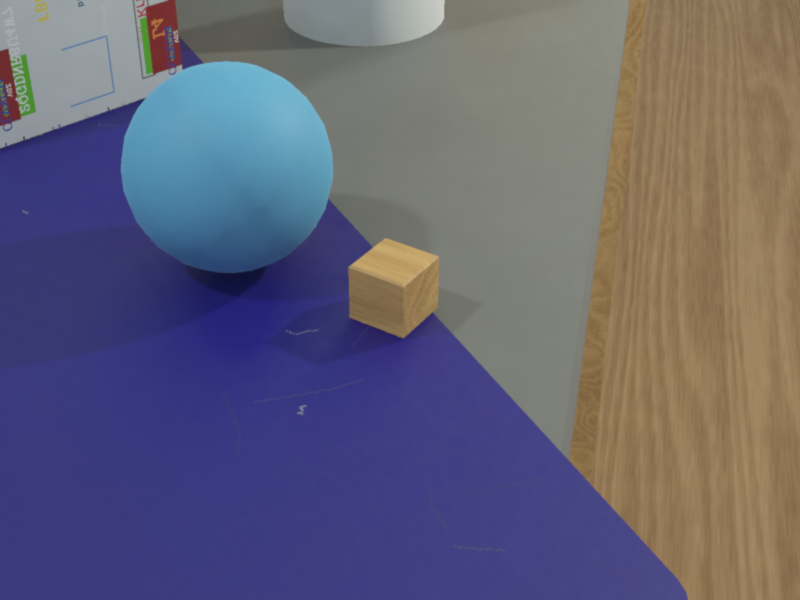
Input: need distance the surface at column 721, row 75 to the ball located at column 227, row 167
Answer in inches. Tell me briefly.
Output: It comes to 77.9 inches.
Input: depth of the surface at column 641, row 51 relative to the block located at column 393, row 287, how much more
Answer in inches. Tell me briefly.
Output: The surface at column 641, row 51 is farther by 75.9 inches.
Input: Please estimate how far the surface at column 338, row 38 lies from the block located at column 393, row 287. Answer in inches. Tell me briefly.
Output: It's about 9.0 inches.
